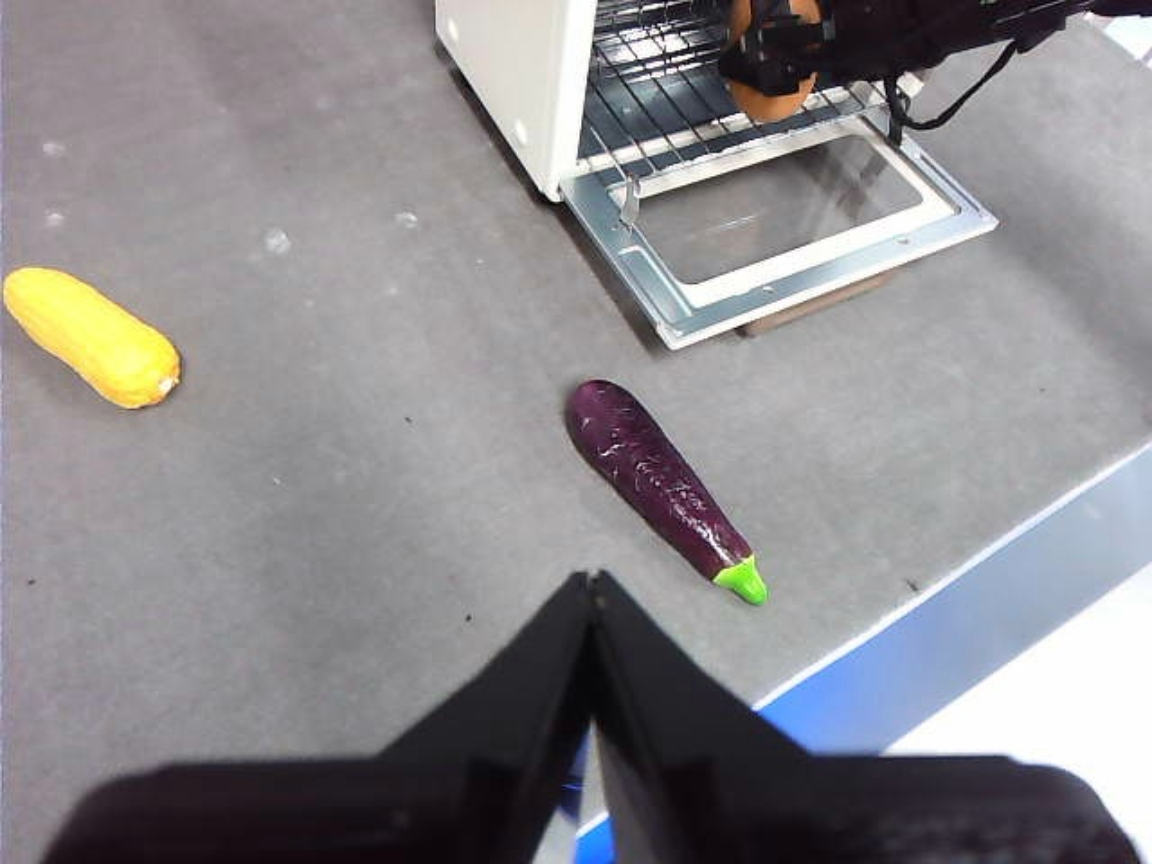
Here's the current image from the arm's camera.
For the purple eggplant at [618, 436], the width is 0.040 m.
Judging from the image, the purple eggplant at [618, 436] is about 0.165 m long.
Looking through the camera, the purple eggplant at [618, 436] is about 0.486 m away.
